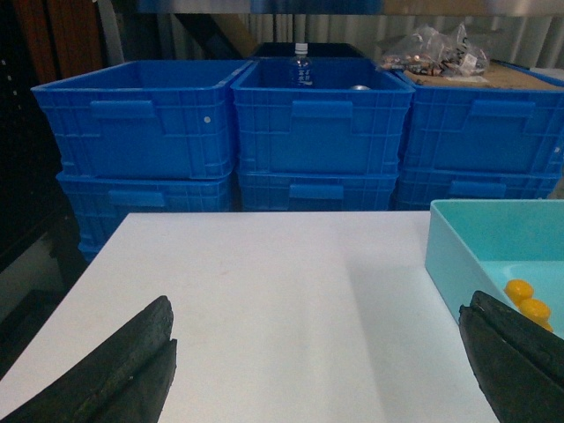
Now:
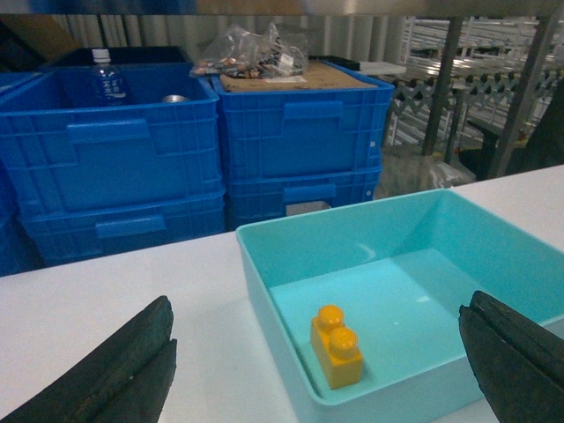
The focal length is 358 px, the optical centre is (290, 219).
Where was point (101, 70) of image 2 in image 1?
[298, 61]
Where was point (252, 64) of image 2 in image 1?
[436, 62]
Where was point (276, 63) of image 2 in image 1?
[458, 63]
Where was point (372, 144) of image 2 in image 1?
[556, 149]
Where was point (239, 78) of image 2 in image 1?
[421, 75]
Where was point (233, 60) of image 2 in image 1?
[417, 57]
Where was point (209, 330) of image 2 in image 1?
[391, 283]
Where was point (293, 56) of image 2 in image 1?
[476, 57]
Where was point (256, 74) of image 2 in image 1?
[438, 72]
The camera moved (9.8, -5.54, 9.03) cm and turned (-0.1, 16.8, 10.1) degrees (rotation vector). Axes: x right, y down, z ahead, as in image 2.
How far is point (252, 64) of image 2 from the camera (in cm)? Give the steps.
Match in image 1: (436, 62)
Lens distortion: small
With the camera's turn undone = (436, 62) rotated by (0.1, -16.8, -10.1) degrees = (297, 58)
Shift in x = 297 - 252 = 45 px
Pixels from centre = 297 - 290 = 7 px
Depth = (focal length · move right - pixels from centre · move ahead) / shift = (358 · 9.8 - 7 · 9.03) / 45 = (3508.4 - 63.21) / 45 = 3445.19 / 45 = 76.6 cm
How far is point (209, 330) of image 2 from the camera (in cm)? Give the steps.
Match in image 1: (391, 283)
Lens distortion: small
With the camera's turn undone = (391, 283) rotated by (0.1, -16.8, -10.1) degrees = (293, 271)
Shift in x = 293 - 209 = 84 px
Pixels from centre = 293 - 290 = 3 px
Depth = (focal length · move right - pixels from centre · move ahead) / shift = (358 · 9.8 - 3 · 9.03) / 84 = (3508.4 - 27.09) / 84 = 3481.31 / 84 = 41.4 cm
